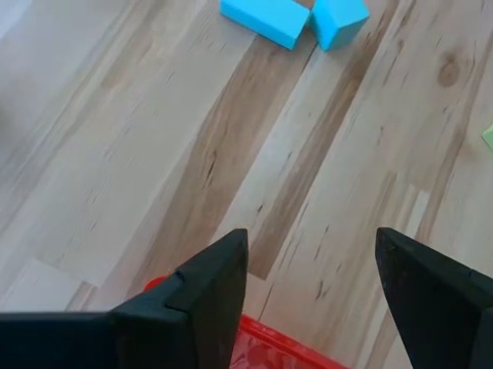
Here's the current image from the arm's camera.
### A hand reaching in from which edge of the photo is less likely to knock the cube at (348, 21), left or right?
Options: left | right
left

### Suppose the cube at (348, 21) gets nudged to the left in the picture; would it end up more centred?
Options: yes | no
yes

